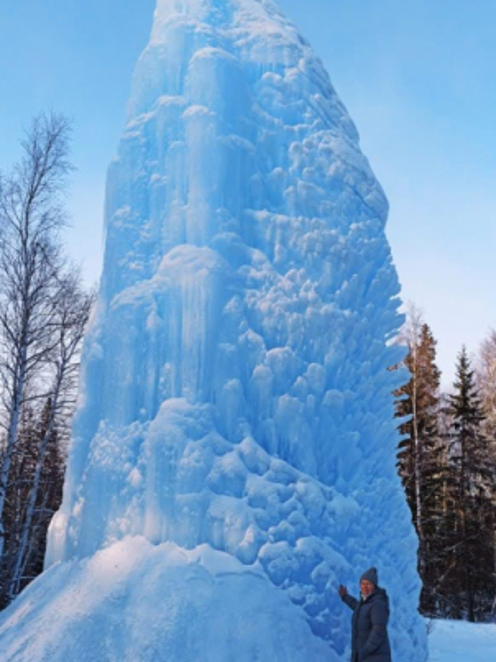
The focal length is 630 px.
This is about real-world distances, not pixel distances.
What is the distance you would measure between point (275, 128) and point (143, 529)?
3.98m

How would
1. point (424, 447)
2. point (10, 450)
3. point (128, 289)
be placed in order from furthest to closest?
point (424, 447)
point (10, 450)
point (128, 289)

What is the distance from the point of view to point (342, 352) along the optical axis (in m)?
5.77

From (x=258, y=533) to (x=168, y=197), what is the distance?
126 inches

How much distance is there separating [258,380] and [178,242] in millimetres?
1523

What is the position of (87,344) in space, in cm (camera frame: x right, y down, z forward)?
(-148, 13, 601)

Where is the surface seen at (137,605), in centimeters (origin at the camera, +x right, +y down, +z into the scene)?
(-80, 198, 453)

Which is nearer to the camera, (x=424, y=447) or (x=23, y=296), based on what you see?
(x=23, y=296)

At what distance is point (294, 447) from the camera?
541 centimetres

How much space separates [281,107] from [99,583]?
471 cm

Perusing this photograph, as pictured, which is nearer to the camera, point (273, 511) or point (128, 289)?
point (273, 511)

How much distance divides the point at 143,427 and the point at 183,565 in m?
1.25

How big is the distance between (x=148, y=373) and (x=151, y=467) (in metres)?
0.87

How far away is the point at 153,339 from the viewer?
224 inches

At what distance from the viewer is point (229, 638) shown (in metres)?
4.39

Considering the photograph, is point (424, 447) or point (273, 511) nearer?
point (273, 511)

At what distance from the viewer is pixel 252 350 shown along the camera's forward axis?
5.53m

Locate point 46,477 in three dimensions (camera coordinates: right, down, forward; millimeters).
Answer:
(-5134, 3750, 16418)

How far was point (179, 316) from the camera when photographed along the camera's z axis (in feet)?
18.5

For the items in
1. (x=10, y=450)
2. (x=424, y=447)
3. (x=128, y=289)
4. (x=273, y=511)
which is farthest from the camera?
(x=424, y=447)

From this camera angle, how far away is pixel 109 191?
6.53 meters

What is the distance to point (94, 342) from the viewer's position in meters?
6.00

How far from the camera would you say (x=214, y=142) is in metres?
5.95
